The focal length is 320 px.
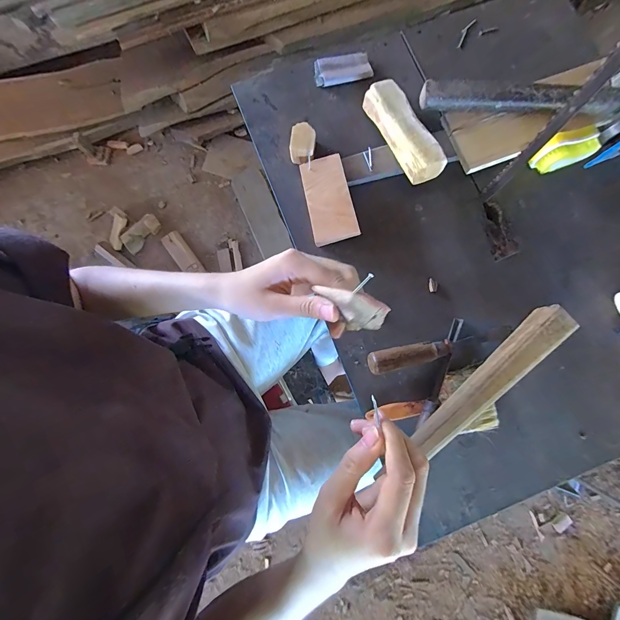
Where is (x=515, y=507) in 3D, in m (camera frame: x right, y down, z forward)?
(0.781, 0.753, 1.201)

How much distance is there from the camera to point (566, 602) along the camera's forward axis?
3.797 feet

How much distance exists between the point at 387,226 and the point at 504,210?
19.9cm

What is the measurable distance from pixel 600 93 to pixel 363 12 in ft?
3.370

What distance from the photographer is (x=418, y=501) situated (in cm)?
20.6

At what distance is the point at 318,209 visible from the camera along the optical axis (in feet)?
1.621

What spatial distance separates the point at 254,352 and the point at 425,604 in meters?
1.305

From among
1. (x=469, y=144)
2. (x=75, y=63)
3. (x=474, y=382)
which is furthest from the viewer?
(x=75, y=63)

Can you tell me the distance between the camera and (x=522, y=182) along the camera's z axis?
20.79 inches

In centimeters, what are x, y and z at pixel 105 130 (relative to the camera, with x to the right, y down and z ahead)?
(-82.1, -72.0, 126.7)

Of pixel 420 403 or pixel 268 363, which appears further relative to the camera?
pixel 268 363

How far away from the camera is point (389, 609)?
113.8 centimetres

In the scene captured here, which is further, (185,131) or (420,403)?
(185,131)

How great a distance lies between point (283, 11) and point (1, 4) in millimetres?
970

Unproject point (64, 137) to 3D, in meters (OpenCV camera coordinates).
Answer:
(-0.962, -0.677, 1.237)

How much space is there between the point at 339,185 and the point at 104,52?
153.7cm

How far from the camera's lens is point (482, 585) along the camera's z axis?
116.1 cm

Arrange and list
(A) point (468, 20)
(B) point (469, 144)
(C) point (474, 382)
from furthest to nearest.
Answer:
(A) point (468, 20) → (B) point (469, 144) → (C) point (474, 382)

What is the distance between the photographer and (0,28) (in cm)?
113.9

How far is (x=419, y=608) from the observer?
1149 mm

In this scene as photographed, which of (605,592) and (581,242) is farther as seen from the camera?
(605,592)

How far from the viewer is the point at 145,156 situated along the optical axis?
1.315 metres

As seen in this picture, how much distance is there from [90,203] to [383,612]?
191.5cm
